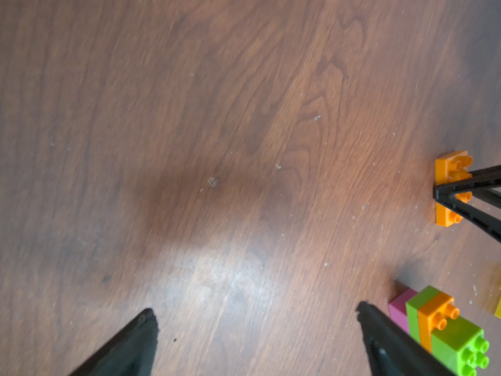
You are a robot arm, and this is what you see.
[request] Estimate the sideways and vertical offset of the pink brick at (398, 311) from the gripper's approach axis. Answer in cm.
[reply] Right 12.9 cm, down 9.3 cm
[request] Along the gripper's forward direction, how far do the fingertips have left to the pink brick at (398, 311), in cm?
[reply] ~6.7 cm
